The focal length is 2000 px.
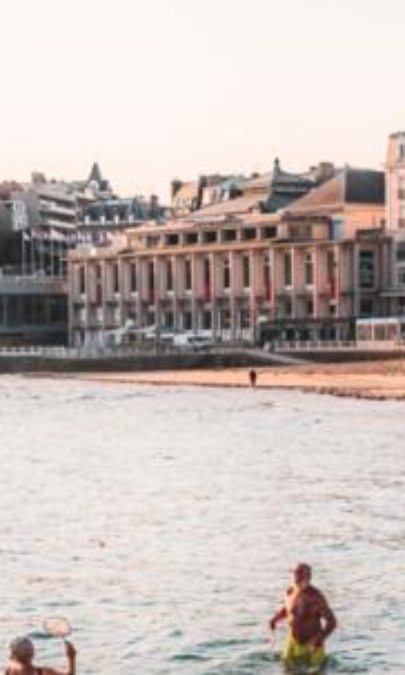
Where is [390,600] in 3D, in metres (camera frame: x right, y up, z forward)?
(3.00, -4.20, 32.07)

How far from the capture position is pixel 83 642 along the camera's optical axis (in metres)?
28.2

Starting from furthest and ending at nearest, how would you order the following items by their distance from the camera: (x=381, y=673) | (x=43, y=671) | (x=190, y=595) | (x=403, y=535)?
(x=403, y=535)
(x=190, y=595)
(x=381, y=673)
(x=43, y=671)

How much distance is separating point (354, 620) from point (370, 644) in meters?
2.22

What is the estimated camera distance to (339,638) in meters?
28.3

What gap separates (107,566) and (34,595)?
4019mm

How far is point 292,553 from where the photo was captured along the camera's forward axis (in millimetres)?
38914

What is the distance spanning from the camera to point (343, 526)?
43897 millimetres

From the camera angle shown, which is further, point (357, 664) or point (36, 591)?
point (36, 591)

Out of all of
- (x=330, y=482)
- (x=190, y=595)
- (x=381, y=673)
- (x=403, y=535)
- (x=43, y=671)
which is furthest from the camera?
(x=330, y=482)

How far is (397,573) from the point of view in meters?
35.4

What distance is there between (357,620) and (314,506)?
1921cm

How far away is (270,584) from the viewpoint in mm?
34002

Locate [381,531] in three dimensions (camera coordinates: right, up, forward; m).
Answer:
(3.83, -4.14, 42.87)

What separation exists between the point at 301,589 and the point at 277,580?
30.9 ft

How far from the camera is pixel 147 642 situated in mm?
28139

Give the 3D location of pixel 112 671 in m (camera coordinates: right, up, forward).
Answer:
(-1.17, -4.32, 25.95)

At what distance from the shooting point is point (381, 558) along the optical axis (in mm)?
37774

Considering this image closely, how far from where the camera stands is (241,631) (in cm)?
2893

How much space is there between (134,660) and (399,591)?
753 cm

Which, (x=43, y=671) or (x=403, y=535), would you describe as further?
(x=403, y=535)

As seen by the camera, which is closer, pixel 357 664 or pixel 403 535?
pixel 357 664

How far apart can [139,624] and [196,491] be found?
2532 cm
